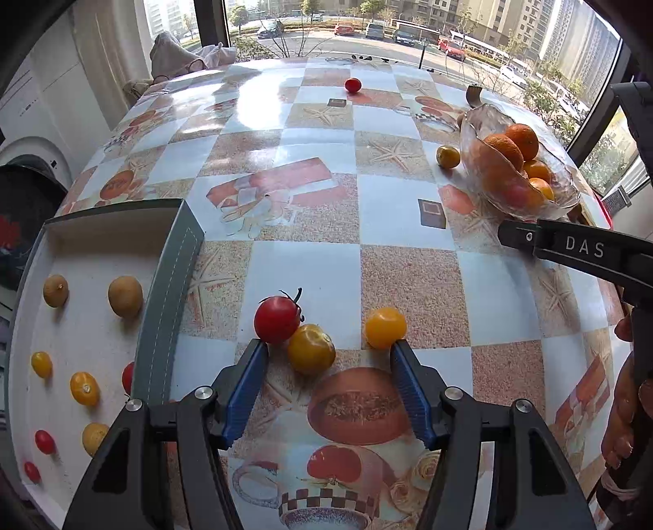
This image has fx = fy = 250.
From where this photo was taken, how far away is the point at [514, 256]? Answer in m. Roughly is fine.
around 0.15 m

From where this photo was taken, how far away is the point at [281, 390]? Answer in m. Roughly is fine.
around 0.12 m

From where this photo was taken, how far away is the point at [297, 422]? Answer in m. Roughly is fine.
around 0.11 m

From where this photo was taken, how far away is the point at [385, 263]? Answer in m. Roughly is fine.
around 0.15 m

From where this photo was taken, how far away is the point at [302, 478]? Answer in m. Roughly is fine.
around 0.10 m

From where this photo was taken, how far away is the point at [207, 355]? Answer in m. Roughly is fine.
around 0.12 m

